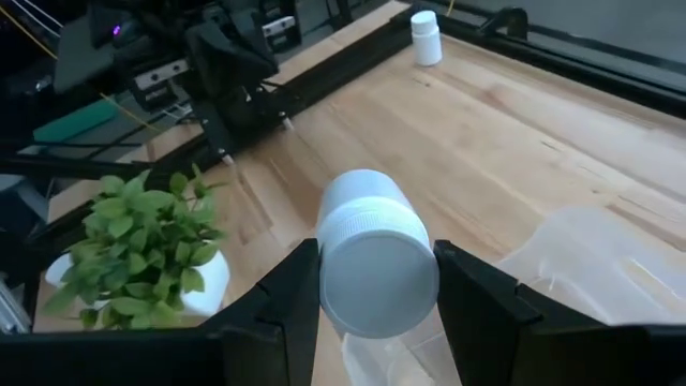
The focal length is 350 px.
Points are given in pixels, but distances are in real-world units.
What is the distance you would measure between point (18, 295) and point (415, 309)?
0.611 m

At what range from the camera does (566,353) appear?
4.9cm

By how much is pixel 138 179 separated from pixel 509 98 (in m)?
0.429

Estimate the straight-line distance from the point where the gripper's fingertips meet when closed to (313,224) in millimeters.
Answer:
307

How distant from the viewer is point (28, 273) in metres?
0.494

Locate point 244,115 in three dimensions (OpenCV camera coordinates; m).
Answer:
(-0.160, -0.121, 0.531)

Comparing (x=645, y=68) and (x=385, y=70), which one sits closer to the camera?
(x=385, y=70)

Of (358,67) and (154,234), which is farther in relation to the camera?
(358,67)

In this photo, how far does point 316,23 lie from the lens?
115.24 inches

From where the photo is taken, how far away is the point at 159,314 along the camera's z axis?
10.79 inches

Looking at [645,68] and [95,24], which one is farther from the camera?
[645,68]

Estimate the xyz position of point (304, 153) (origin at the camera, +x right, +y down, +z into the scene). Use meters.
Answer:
(-0.064, -0.058, 0.499)

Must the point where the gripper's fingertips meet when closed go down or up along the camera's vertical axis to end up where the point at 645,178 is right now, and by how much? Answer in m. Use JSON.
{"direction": "up", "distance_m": 0.034}

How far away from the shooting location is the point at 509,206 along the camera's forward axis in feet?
1.149

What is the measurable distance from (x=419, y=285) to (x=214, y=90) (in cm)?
29.8

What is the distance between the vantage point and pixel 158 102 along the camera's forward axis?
1.031 ft

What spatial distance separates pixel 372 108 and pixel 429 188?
0.183 metres

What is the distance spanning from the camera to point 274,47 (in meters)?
0.368

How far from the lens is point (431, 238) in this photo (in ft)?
1.158

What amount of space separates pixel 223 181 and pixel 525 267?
1.344 feet

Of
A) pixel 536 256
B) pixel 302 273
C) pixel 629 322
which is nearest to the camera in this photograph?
pixel 302 273

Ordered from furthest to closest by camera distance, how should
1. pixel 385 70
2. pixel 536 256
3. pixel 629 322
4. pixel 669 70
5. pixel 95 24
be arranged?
pixel 669 70, pixel 95 24, pixel 385 70, pixel 536 256, pixel 629 322

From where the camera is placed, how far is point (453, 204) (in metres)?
0.372

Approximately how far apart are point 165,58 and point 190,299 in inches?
8.55

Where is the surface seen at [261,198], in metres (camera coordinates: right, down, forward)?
(-0.119, 0.006, 0.466)

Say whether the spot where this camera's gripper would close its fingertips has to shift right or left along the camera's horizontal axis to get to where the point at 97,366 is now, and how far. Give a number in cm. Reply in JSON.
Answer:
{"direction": "left", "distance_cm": 3.6}

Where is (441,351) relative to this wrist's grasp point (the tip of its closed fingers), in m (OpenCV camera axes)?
(0.065, 0.110, 0.175)
